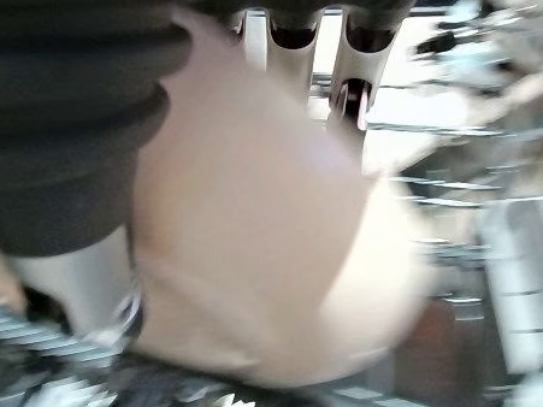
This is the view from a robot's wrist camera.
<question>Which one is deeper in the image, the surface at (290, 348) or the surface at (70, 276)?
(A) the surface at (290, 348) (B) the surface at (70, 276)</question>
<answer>A</answer>
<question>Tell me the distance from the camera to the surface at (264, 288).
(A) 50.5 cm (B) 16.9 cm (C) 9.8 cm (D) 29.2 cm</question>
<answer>C</answer>
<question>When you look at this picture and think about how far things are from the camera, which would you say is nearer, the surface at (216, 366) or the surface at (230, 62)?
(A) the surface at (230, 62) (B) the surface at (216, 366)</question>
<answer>A</answer>
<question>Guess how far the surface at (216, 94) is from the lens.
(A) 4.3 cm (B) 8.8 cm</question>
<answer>B</answer>
